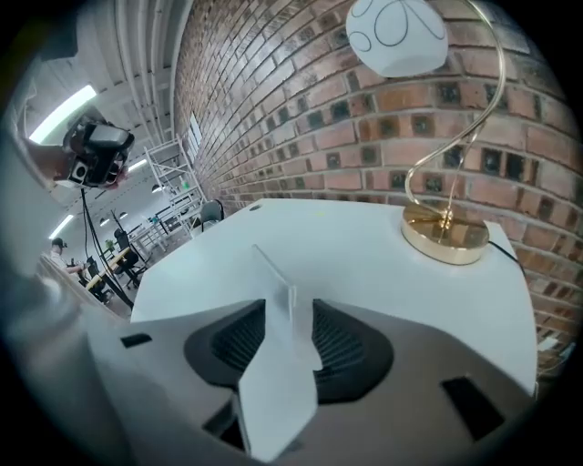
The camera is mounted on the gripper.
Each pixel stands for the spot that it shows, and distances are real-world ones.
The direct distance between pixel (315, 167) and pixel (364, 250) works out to thirteen inches.
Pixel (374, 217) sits ten inches from the camera.
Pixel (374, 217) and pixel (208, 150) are fifty-four inches apart.
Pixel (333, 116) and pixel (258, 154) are sixteen inches apart.
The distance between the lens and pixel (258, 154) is twenty-three inches.
